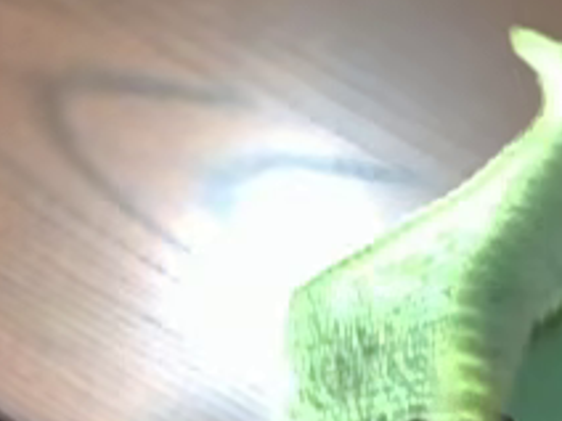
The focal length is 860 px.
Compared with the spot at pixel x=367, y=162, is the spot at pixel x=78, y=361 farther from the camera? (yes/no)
yes
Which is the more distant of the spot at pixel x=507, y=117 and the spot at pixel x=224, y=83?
spot at pixel x=224, y=83
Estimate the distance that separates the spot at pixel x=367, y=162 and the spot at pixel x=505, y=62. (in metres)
0.071
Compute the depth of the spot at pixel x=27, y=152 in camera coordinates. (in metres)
0.428
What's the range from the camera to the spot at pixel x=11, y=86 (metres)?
0.425
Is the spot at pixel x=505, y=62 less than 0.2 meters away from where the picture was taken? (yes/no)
no
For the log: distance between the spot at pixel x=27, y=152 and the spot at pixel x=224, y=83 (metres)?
0.108
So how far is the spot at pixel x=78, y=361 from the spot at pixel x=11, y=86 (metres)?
0.133
